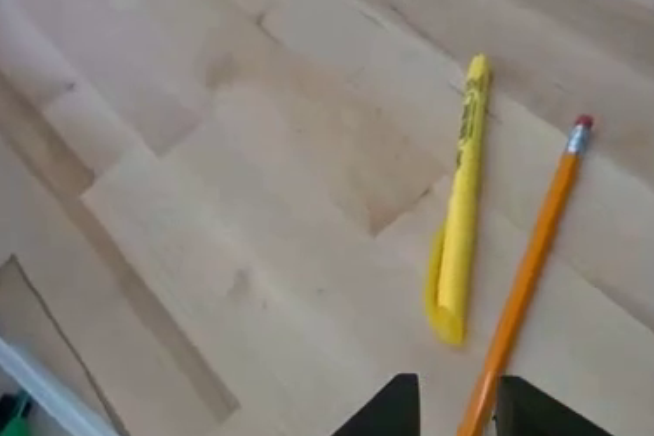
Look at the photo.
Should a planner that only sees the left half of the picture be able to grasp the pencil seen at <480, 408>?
no
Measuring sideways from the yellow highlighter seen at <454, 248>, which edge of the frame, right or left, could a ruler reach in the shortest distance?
right
